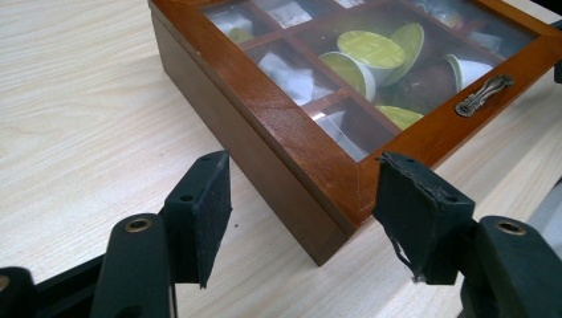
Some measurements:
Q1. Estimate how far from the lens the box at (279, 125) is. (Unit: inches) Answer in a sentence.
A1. From the viewpoint of this photo, the box at (279, 125) is 5.5 inches away.

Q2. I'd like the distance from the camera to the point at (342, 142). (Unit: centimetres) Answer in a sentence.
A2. The point at (342, 142) has a depth from the camera of 15.0 centimetres.

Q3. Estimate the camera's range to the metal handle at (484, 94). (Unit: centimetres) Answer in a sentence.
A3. In this image, the depth of the metal handle at (484, 94) is roughly 16.7 centimetres.

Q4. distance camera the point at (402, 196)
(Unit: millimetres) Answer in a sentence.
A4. Relative to the camera, the point at (402, 196) sits at a depth of 87 millimetres.

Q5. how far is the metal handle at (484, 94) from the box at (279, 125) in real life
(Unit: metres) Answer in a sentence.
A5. Measured point to point, the box at (279, 125) and the metal handle at (484, 94) are 0.125 metres apart.

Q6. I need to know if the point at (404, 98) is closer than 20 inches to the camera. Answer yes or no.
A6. yes

